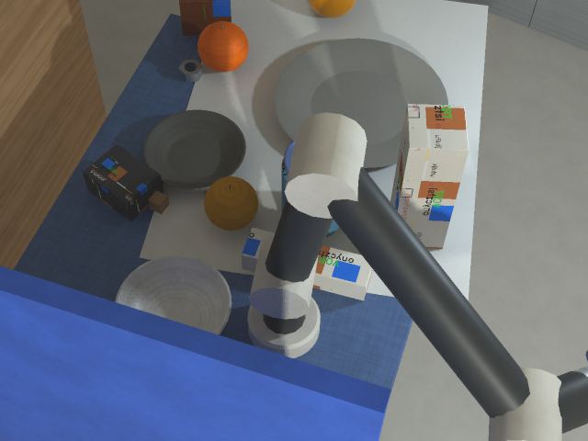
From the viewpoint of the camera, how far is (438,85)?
1.390 m

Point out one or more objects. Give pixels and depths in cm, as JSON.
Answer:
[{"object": "box", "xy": [122, 182], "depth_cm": 124.3}, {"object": "bowl", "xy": [179, 292], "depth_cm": 119.1}]

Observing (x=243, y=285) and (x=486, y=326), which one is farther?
(x=243, y=285)

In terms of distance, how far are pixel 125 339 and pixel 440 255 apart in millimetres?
622

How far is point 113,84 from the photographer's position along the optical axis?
7.840 feet

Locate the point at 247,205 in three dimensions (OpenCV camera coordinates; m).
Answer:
(-0.062, -0.020, 1.209)

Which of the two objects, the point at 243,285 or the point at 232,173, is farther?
the point at 232,173

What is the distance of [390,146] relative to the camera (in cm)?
133.2

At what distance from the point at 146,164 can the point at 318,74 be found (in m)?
0.324

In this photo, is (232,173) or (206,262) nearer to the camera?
(206,262)

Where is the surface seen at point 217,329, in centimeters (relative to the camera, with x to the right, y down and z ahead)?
(-9.7, 13.7, 114.1)

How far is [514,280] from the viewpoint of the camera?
205.9 cm

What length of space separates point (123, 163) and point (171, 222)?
0.106 metres

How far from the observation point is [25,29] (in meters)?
1.423

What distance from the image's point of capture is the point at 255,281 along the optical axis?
1.035m

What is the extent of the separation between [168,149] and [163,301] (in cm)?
25.6

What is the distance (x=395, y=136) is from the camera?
1.349 metres

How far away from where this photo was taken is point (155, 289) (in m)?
1.185
